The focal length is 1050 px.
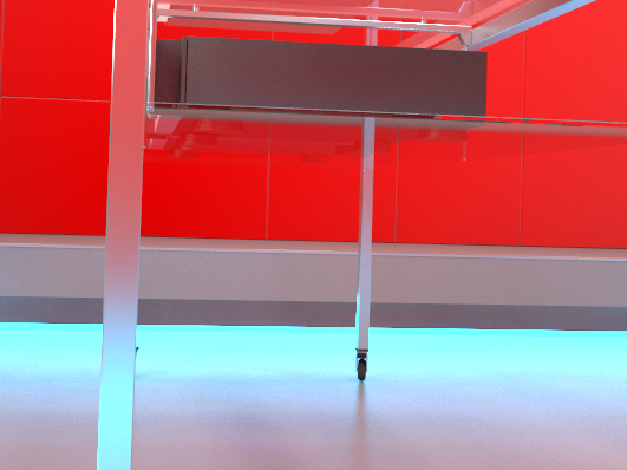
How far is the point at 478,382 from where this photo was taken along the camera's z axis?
2.44 meters

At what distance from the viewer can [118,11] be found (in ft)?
2.50

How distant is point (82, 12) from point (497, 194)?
68.3 inches

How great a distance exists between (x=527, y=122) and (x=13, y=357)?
194cm

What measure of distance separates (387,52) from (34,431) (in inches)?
39.8

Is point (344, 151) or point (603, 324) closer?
point (344, 151)

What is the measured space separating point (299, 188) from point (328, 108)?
286cm

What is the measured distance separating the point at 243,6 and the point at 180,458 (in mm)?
698

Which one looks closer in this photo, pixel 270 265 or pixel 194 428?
pixel 194 428

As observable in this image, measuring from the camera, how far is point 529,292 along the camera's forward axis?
10.8 ft

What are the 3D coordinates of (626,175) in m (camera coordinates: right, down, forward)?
(1.24, -0.24, 4.19)

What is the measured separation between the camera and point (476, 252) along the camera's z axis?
351 centimetres

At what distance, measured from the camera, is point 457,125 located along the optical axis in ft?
3.09

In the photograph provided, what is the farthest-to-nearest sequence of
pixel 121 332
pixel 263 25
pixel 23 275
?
pixel 23 275
pixel 263 25
pixel 121 332

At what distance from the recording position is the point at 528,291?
3.30 meters

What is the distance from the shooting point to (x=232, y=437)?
180 centimetres

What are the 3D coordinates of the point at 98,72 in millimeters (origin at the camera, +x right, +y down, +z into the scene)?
(-797, -601, 3829)

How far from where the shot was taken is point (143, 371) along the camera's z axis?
7.96 feet

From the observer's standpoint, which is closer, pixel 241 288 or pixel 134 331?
pixel 134 331

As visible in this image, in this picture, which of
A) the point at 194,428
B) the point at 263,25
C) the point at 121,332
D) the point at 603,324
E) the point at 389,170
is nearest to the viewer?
the point at 121,332

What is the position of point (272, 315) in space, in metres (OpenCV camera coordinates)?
(-0.13, 0.26, 3.37)

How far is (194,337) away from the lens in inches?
120

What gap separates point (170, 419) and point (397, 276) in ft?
4.66
